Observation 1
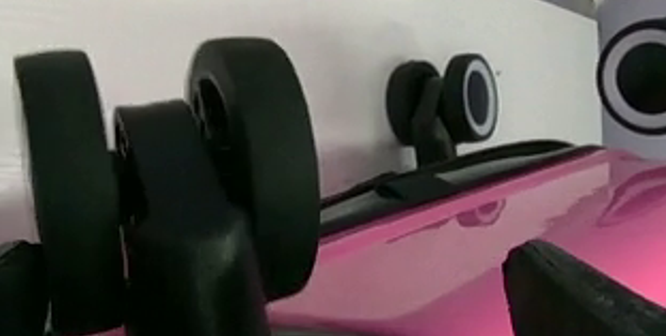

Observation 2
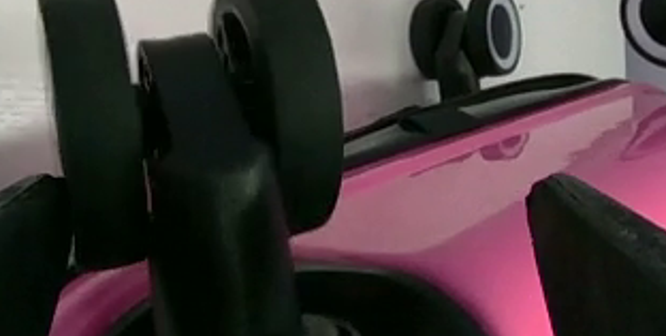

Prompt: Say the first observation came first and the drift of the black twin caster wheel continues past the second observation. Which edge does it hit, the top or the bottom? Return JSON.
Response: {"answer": "the top"}

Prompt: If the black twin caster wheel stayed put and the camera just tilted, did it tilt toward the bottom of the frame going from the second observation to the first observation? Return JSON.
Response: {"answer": "no"}

